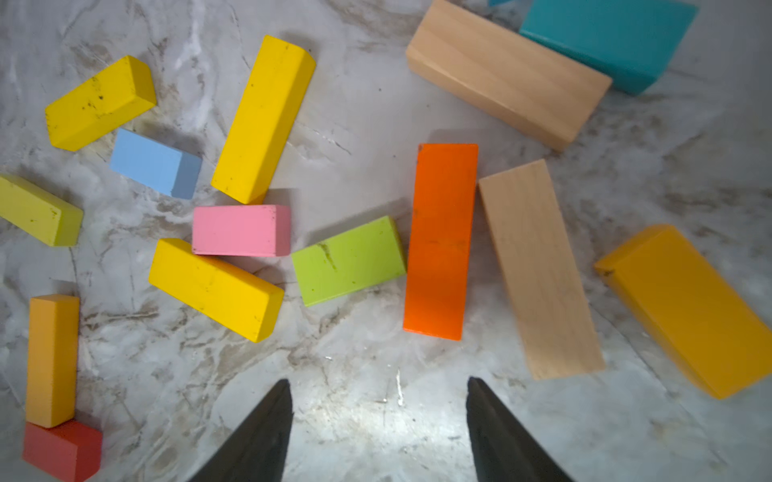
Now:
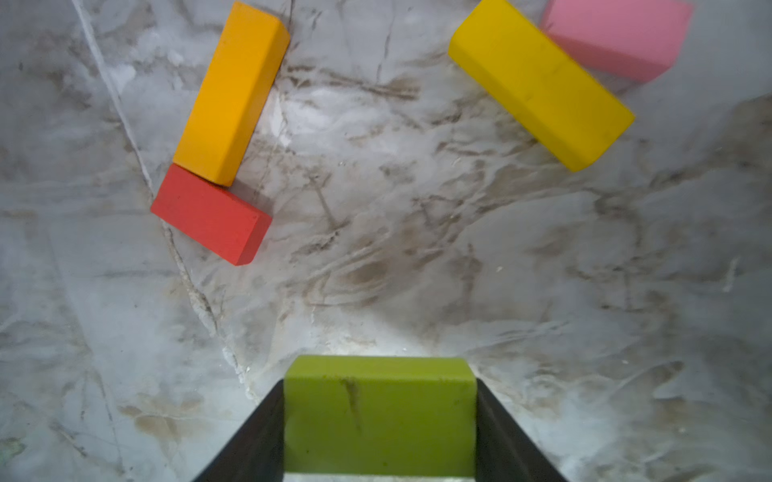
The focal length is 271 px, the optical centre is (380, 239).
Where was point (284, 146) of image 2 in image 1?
[96, 376]
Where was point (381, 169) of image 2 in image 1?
[153, 374]
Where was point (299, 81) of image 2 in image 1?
[92, 325]
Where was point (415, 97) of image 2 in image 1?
[157, 313]
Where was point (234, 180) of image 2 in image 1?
[75, 410]
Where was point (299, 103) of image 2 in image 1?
[96, 341]
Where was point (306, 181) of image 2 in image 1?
[114, 397]
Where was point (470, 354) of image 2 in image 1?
out of view
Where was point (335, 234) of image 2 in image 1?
[140, 433]
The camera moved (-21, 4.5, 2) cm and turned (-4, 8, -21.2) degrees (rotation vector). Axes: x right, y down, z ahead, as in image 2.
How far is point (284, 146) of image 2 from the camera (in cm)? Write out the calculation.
Same point in image 1: (96, 376)
Lens distortion: small, but non-square pixels can throw off triangulation
Depth by eye ≈ 15.9 cm
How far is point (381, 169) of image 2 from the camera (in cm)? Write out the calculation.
Same point in image 1: (153, 374)
Lens distortion: small, but non-square pixels can throw off triangulation
Depth by eye ≈ 15.3 cm
